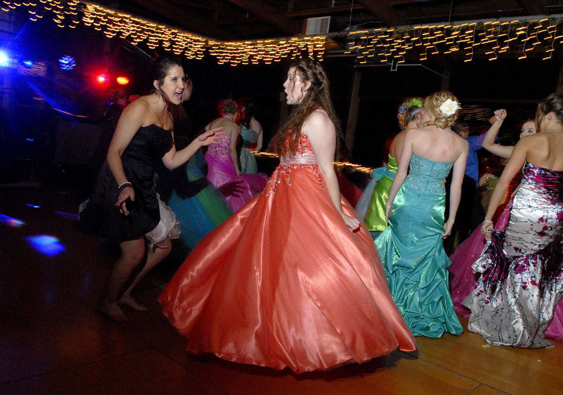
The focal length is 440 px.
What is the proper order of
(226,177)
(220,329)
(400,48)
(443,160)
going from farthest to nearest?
1. (400,48)
2. (226,177)
3. (443,160)
4. (220,329)

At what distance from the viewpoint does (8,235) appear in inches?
165

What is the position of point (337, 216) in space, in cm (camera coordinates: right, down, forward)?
(29, 10, 232)

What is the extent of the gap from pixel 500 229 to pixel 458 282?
794mm

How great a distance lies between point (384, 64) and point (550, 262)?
195 inches

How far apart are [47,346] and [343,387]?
5.01 ft

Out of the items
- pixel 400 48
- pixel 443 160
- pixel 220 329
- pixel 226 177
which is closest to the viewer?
pixel 220 329

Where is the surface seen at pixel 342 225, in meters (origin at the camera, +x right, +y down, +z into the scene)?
(0.32, 0.15, 2.30)

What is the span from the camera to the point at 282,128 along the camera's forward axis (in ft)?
8.12

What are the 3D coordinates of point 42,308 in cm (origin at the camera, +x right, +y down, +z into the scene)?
(-148, 69, 273)

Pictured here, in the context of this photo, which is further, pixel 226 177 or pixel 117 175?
pixel 226 177

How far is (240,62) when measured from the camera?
959cm

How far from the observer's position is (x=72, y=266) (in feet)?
11.8

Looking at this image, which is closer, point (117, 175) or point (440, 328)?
point (117, 175)

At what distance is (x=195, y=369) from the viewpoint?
2.21 meters

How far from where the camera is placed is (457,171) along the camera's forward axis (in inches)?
120

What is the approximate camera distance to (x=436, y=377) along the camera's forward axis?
2.42m

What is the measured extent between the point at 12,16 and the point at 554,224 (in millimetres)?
9793

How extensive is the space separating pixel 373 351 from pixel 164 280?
2064 mm

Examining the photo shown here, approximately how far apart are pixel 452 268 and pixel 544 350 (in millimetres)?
1125

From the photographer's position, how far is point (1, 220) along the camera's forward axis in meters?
4.72

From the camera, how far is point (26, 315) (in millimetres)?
2604
